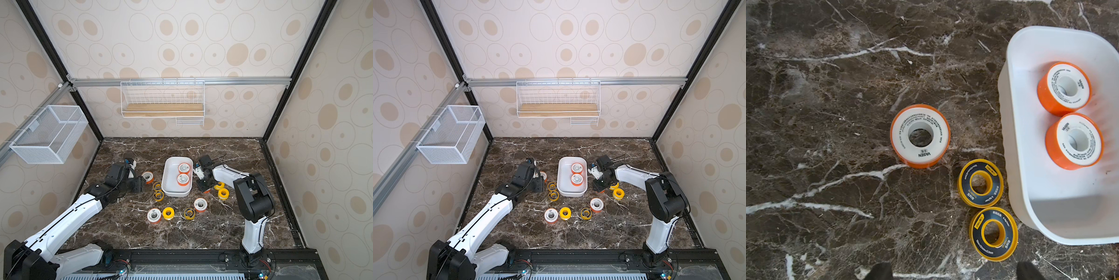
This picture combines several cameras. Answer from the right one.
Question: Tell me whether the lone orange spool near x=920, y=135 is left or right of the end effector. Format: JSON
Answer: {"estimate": "left"}

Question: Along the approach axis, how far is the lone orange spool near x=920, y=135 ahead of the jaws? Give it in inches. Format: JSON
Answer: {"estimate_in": 7.6}

